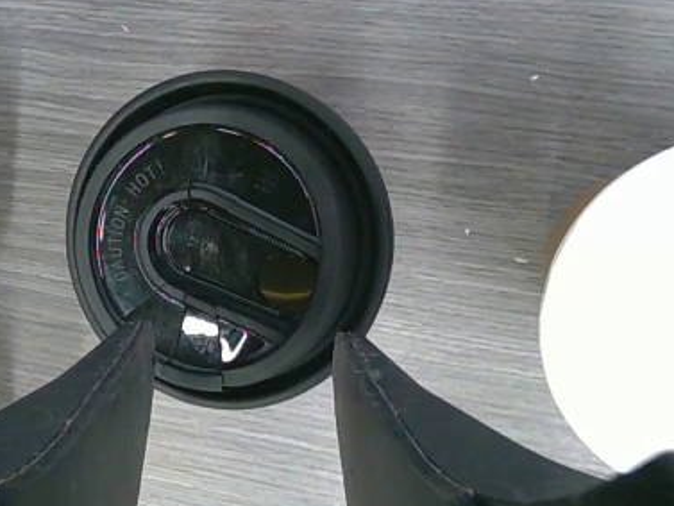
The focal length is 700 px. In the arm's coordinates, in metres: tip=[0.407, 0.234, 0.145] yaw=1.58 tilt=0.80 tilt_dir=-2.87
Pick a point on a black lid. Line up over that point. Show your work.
Black lid: at (233, 220)
Where the gripper would land: (265, 329)
Gap right in the image ≈ -0.009 m
Gap up in the image ≈ 0.026 m
Image right, in the arm's axes = (cos(yaw), sin(yaw)) = (cos(1.58), sin(1.58)) = (-0.009, 1.000)
Image up, in the arm's axes = (-sin(yaw), cos(yaw)) = (-1.000, -0.009)
Move = gap right × image right + gap up × image up = -0.009 × (-0.009, 1.000) + 0.026 × (-1.000, -0.009) = (-0.026, -0.009) m
New position = tip + move = (0.407, 0.234) + (-0.026, -0.009) = (0.381, 0.225) m
Length of the move = √((-0.026)² + (-0.009)²) = 0.028 m
Lined up before the move (within 0.02 m)? 0.028 ≥ 0.02, so no
